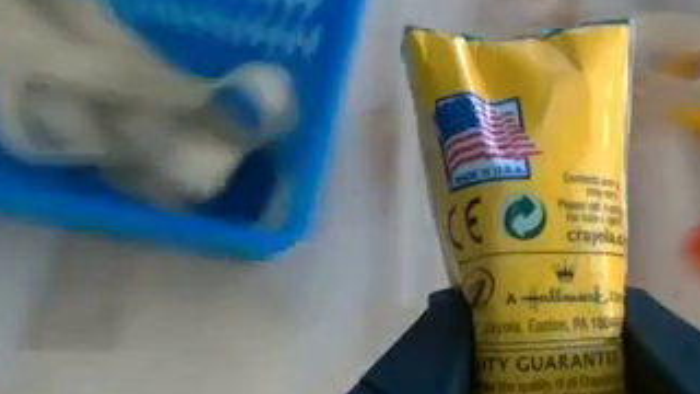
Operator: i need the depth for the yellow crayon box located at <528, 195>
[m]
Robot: ~0.088 m
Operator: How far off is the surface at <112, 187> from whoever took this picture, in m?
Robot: ~0.277 m
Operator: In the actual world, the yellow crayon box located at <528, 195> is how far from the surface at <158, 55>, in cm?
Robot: ~23.9 cm
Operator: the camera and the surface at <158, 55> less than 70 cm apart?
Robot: yes
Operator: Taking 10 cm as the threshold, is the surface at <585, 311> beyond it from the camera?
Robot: no
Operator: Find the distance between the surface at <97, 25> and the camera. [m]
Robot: ~0.278 m
